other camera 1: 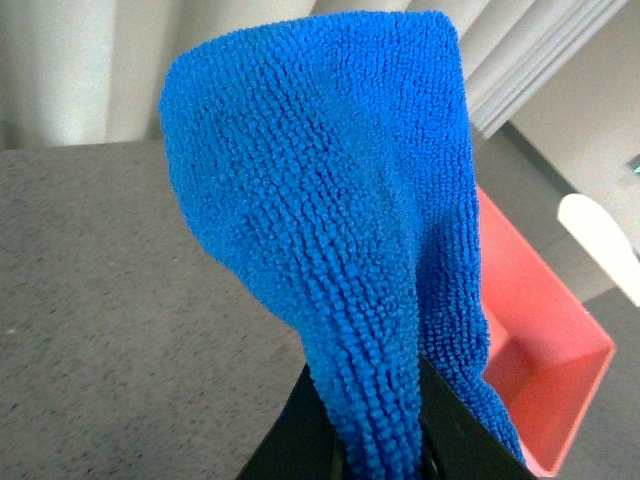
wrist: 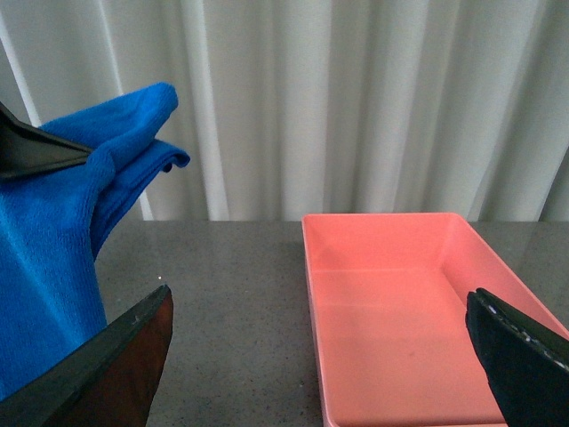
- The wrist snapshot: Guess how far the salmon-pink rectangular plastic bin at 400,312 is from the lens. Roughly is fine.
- It's about 19 in away.
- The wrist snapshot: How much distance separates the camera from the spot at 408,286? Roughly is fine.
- Looks like 21 in.
